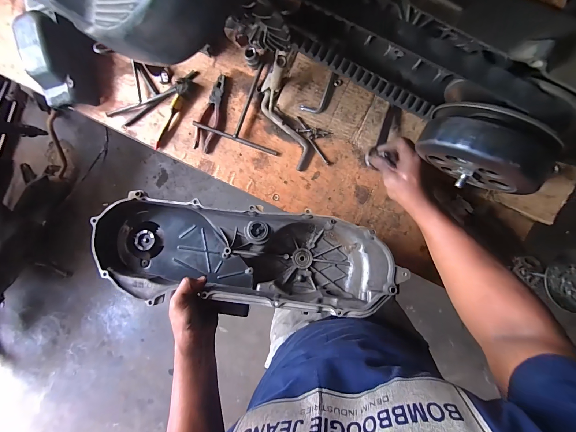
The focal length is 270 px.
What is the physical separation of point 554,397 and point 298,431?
0.742 feet

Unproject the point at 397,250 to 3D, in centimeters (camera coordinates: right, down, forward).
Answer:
(21.7, 6.9, 54.3)

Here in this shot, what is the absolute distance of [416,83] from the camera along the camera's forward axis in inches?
13.44

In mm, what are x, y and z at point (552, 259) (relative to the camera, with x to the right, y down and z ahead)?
(972, 158, 1006)

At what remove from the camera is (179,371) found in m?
0.40

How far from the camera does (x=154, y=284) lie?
0.45 m

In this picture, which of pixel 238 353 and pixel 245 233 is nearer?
pixel 245 233

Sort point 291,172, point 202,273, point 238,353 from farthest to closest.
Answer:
point 238,353
point 291,172
point 202,273

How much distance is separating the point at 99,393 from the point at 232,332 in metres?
0.86

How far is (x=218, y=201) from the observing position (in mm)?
1345

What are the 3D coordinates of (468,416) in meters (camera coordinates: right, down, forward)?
(0.138, 0.153, 0.209)

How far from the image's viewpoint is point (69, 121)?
1.41 meters

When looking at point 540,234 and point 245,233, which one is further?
point 540,234

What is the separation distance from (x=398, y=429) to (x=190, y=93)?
2.086 ft

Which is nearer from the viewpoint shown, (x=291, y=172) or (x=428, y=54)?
(x=428, y=54)

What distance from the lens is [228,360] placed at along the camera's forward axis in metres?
1.33

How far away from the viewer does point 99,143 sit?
141.5 centimetres

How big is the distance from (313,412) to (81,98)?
0.73m

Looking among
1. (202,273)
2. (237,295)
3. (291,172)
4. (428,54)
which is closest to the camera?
(428,54)

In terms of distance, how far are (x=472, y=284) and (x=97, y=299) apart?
1.72 metres

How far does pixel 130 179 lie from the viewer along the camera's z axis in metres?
1.41

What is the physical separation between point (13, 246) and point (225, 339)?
107.5 centimetres

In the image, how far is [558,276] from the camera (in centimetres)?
93.1
